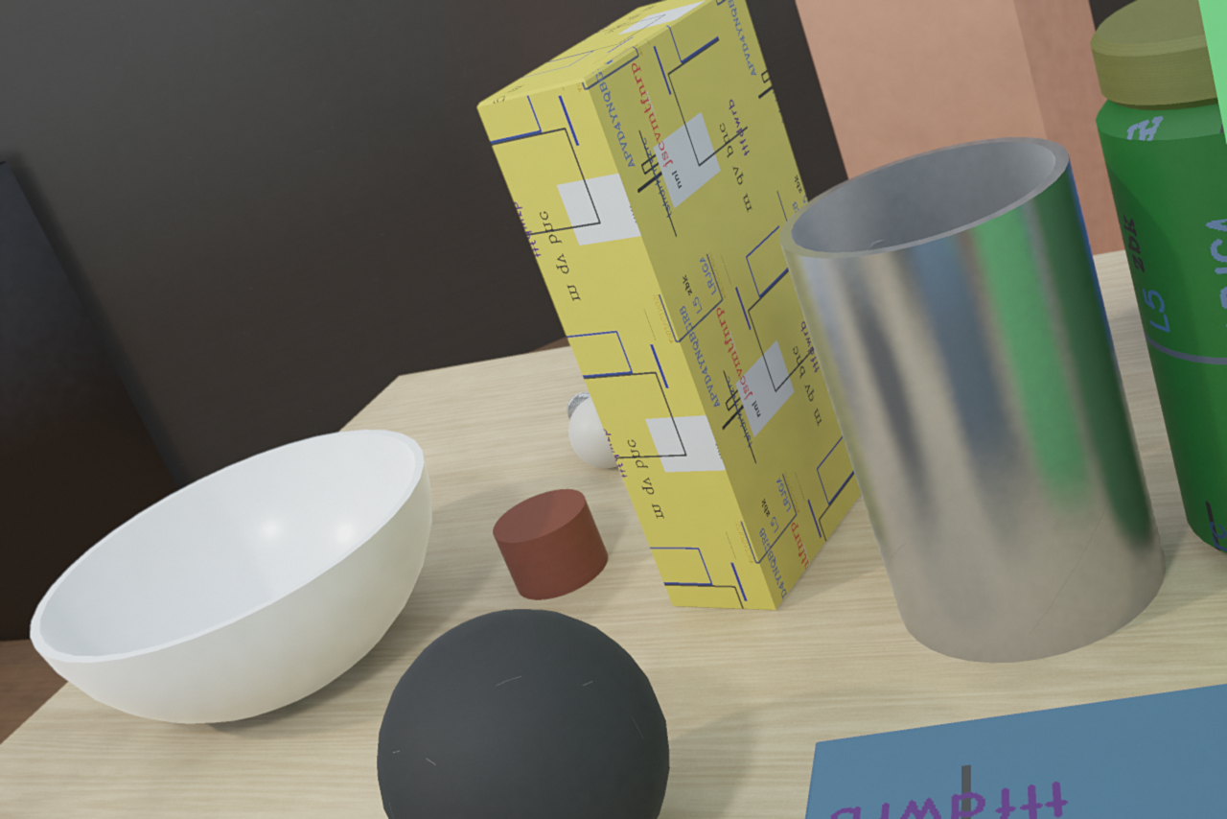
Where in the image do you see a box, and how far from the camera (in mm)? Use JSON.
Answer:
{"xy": [682, 291], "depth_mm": 386}

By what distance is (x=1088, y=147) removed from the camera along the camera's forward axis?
6.457 feet

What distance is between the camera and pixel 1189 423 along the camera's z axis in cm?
34.6

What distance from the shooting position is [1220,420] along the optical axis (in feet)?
1.10

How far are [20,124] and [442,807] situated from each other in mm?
3344

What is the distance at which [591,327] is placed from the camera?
39.7 cm

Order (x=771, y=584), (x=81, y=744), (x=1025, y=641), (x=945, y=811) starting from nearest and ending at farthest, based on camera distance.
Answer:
(x=945, y=811)
(x=1025, y=641)
(x=771, y=584)
(x=81, y=744)

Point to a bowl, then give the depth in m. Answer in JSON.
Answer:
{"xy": [240, 568], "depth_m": 0.532}

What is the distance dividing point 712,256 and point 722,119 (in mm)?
40

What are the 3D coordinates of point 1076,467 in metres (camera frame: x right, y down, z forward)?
(0.107, 0.013, 0.337)

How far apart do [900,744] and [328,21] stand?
335.1 centimetres

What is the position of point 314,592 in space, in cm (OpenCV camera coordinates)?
(-8.7, 5.3, 42.2)

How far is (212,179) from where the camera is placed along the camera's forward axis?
3.43 meters

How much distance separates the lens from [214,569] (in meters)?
0.53

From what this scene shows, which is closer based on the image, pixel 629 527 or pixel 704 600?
pixel 704 600

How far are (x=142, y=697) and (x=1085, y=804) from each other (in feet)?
0.98

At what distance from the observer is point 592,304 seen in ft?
1.29

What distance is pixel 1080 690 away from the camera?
339 mm

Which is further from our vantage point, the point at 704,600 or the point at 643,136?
the point at 704,600
